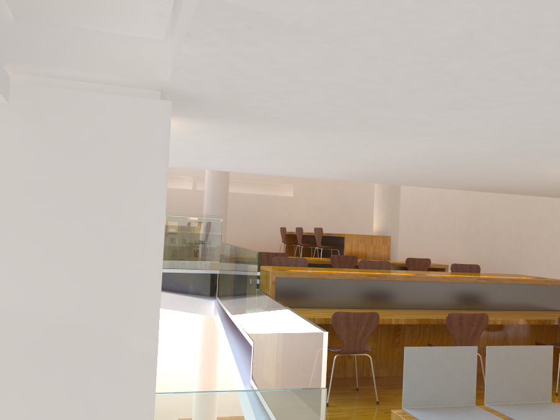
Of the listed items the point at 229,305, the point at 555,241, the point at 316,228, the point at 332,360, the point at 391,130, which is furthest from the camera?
the point at 316,228

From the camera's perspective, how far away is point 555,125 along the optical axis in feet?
4.48

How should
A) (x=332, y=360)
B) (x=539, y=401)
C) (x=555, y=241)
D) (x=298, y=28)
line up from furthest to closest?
(x=555, y=241), (x=332, y=360), (x=539, y=401), (x=298, y=28)

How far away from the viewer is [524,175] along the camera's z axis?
237cm

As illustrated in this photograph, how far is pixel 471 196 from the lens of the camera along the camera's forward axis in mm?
9619

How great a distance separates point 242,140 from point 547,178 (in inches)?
56.8

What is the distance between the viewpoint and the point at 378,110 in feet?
4.27

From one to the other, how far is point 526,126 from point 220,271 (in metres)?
6.35

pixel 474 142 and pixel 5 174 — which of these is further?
pixel 474 142

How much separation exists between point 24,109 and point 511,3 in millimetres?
897

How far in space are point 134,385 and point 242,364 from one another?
426cm

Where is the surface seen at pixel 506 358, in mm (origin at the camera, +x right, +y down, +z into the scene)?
(1299, 849, 3167)

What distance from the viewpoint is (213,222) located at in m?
7.80

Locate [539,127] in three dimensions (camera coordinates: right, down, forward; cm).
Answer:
(65, -21, 140)

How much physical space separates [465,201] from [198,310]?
5131mm

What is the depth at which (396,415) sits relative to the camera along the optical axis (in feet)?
9.49

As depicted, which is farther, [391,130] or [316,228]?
[316,228]

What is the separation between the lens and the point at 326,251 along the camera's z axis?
436 inches

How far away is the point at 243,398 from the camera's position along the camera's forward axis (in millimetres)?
2617

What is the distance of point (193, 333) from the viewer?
11.4m

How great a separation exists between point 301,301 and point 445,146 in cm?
327

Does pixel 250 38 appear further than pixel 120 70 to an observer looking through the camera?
No

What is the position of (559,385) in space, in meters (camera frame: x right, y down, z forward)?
(2.53, 1.59, 5.01)
